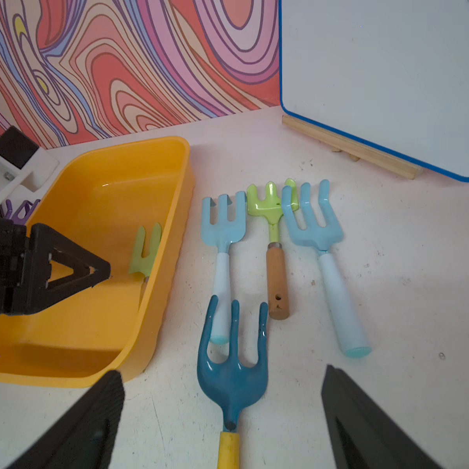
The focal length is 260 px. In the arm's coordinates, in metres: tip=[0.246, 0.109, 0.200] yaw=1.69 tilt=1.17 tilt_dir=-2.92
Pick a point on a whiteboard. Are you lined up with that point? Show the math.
Whiteboard: pixel (425, 79)
Where the gripper would land, going straight down: (277, 435)
Error right in the image: about 0.192 m
Error up in the image: about 0.264 m
Image right, in the arm's axes = (cos(yaw), sin(yaw)) = (cos(1.69), sin(1.69)) = (-0.119, 0.993)
Image up, in the arm's axes = (-sin(yaw), cos(yaw)) = (-0.993, -0.119)
Move = error right * image right + error up * image up = 0.192 * (-0.119, 0.993) + 0.264 * (-0.993, -0.119) = (-0.285, 0.159) m
Target = tip + move = (0.246, 0.109) + (-0.285, 0.159) = (-0.039, 0.268) m
Distance to move = sqrt((-0.285)^2 + 0.159^2) = 0.326 m
Lined up (within 0.02 m)? 0.326 >= 0.02, so no
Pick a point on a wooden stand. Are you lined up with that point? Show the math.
Wooden stand: pixel (342, 144)
Where the gripper would land, going straight down: (277, 435)
Error right in the image: about 0.130 m
Error up in the image: about 0.311 m
Image right, in the arm's axes = (cos(yaw), sin(yaw)) = (cos(1.69), sin(1.69)) = (-0.119, 0.993)
Image up, in the arm's axes = (-sin(yaw), cos(yaw)) = (-0.993, -0.119)
Move = error right * image right + error up * image up = 0.130 * (-0.119, 0.993) + 0.311 * (-0.993, -0.119) = (-0.324, 0.092) m
Target = tip + move = (0.246, 0.109) + (-0.324, 0.092) = (-0.078, 0.201) m
Distance to move = sqrt((-0.324)^2 + 0.092^2) = 0.337 m
Lined up (within 0.02 m)? 0.337 >= 0.02, so no
